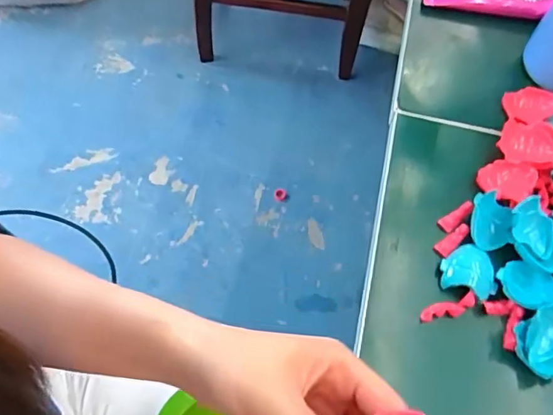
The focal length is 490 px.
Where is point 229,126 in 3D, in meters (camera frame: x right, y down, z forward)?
(-0.145, -0.249, 1.516)

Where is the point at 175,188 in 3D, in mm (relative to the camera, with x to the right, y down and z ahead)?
(-263, -50, 1270)

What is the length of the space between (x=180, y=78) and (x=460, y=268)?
4.154 feet

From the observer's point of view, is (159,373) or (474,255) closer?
(159,373)

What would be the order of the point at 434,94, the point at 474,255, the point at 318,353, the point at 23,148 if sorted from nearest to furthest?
1. the point at 318,353
2. the point at 474,255
3. the point at 434,94
4. the point at 23,148

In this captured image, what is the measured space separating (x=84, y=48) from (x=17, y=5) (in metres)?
0.266

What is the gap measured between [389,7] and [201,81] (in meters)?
0.687

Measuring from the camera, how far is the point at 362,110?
5.116 feet

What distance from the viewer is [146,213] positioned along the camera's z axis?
4.046ft

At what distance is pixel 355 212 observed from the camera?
126.6 cm

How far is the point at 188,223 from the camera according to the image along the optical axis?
4.011 feet

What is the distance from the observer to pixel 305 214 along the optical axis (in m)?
1.253

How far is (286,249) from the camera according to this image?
122.5 centimetres

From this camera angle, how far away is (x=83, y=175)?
4.166 feet

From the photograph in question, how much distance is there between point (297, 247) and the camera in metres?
1.224

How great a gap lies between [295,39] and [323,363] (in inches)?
53.03

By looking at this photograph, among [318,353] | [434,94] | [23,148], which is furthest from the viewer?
[23,148]

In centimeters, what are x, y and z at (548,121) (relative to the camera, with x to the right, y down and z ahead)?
(22.9, -7.3, 42.6)

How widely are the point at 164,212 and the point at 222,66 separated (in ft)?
1.837

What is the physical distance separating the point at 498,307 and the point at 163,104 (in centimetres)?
128.7

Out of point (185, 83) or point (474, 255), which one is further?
point (185, 83)

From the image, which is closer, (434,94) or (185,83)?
(434,94)

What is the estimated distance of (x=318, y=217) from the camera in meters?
1.251
